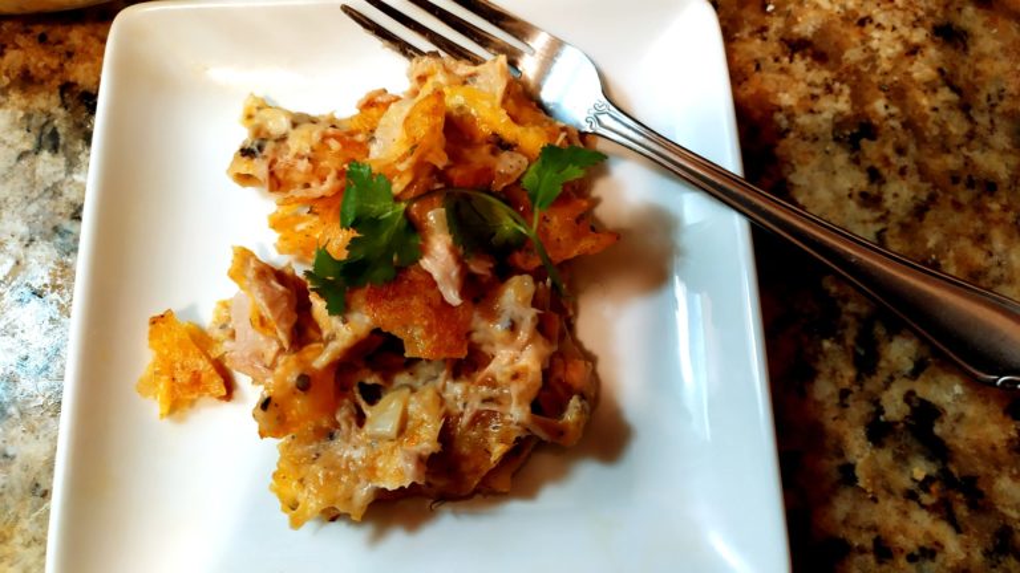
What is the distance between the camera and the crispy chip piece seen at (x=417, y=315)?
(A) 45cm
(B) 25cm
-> B
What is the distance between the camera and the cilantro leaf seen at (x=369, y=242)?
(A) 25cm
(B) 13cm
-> A
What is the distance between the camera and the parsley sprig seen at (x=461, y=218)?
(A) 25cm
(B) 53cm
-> A
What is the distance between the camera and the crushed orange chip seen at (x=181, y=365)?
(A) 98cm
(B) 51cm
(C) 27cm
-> C
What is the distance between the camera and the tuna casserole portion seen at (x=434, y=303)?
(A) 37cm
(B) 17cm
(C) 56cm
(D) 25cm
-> D
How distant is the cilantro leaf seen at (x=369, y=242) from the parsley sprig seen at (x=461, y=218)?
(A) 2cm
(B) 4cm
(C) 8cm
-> A
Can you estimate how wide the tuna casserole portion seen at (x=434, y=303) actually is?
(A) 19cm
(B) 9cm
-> B
